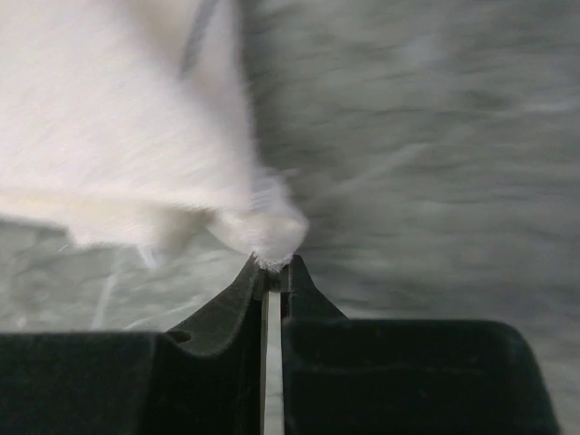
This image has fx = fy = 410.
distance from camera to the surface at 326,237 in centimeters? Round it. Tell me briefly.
The surface at 326,237 sits about 15cm away.
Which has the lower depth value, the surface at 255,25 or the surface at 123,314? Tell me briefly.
The surface at 255,25, I think.
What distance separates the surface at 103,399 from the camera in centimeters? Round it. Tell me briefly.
It's about 3cm away.
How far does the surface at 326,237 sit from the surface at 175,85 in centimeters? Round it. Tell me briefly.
Straight line: 8cm.
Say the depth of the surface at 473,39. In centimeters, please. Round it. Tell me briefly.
I'd say 12cm.
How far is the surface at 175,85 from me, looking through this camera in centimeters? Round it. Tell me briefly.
That's 14cm.
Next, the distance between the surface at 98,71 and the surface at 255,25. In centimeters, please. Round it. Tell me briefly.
Approximately 6cm.
